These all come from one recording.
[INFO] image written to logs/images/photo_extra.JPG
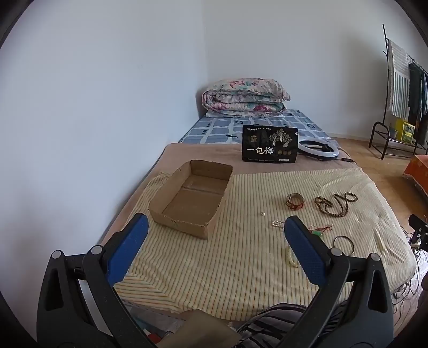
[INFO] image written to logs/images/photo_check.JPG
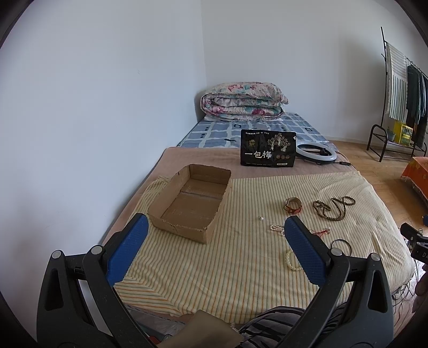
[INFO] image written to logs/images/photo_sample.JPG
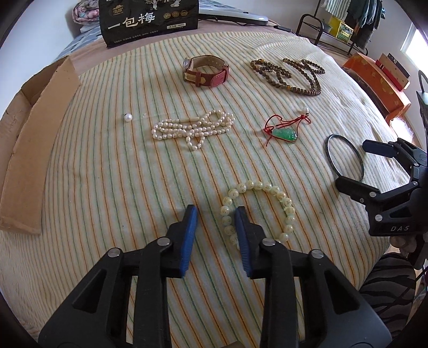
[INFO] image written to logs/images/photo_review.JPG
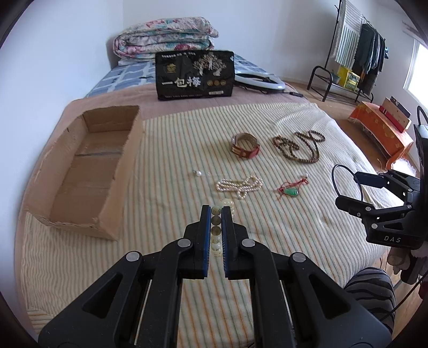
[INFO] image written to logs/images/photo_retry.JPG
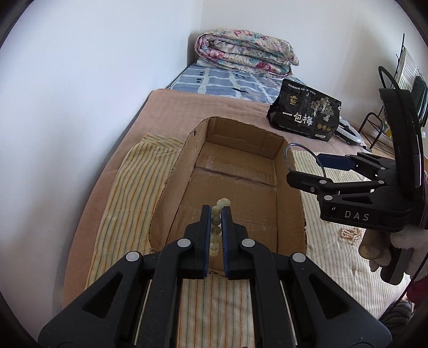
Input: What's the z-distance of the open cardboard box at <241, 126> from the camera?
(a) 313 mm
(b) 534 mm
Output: a
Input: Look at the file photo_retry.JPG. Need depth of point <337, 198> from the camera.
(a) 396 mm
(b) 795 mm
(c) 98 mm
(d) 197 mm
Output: c
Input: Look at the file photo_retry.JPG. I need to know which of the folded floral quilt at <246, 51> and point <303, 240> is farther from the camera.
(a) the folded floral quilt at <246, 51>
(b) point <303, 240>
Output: a
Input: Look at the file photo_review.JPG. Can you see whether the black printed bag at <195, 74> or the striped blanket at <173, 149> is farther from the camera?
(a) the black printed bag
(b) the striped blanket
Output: a
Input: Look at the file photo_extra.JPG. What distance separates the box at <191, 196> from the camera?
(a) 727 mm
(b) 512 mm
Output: b
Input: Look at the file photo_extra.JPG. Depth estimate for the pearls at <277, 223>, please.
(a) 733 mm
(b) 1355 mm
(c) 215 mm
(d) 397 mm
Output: d
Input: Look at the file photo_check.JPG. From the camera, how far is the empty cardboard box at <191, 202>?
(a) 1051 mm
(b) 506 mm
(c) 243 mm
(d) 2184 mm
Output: b
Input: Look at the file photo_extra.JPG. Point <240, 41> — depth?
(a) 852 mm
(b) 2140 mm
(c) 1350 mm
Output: c
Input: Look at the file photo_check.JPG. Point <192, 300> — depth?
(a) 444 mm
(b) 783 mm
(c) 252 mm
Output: c
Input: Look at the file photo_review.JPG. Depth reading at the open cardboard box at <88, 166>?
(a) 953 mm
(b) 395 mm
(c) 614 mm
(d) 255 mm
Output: d
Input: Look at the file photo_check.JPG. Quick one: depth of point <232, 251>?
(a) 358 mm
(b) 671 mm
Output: a
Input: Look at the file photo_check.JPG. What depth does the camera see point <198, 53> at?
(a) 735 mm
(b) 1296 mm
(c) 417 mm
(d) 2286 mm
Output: b
